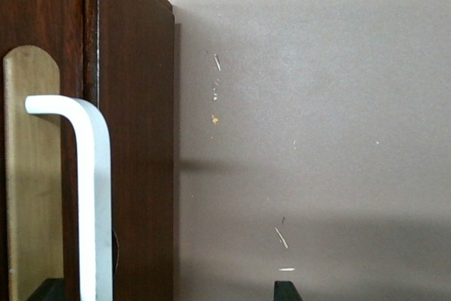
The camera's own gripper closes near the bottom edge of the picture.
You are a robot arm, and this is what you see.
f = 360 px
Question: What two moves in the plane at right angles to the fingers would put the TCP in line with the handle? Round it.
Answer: Left: 3 centimeters, up: 7 centimeters.

